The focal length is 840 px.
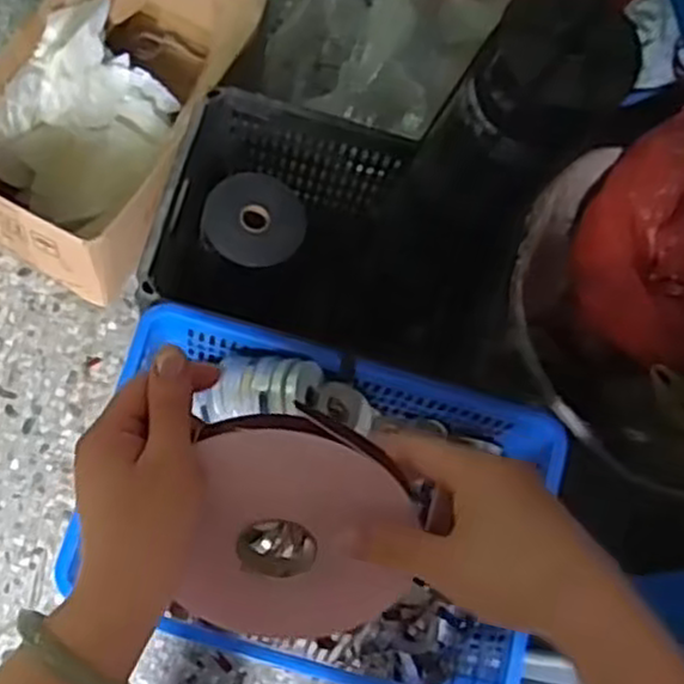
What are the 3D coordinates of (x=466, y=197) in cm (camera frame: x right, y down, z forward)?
(16.8, -19.5, 120.4)

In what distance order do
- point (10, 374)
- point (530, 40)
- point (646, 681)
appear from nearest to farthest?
point (646, 681), point (530, 40), point (10, 374)

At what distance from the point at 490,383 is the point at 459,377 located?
0.157 ft

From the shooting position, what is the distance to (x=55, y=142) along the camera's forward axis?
1.398 m

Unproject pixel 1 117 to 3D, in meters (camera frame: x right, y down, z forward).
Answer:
(-0.542, -0.355, 1.320)

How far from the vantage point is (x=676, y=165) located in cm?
133.3

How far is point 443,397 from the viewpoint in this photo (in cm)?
124.6

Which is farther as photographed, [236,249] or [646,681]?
[236,249]

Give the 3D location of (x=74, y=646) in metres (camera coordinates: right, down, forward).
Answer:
(-0.124, 0.141, 0.368)

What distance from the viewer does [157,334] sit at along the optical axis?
3.698ft

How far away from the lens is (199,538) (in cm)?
42.0

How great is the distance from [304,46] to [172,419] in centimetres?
139.4

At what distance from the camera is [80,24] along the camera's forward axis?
1.392 m

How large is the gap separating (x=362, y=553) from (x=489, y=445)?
2.811 ft

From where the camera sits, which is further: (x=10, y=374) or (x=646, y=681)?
(x=10, y=374)

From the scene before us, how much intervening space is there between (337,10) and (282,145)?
0.462 metres

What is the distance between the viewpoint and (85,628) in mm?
370

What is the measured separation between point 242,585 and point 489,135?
0.664 meters

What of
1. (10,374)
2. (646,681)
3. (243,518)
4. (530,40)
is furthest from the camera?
(10,374)

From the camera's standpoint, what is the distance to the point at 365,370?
4.193 feet

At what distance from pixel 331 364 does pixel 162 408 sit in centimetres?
73.7

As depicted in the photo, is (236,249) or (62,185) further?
(62,185)

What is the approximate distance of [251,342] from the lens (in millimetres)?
1163
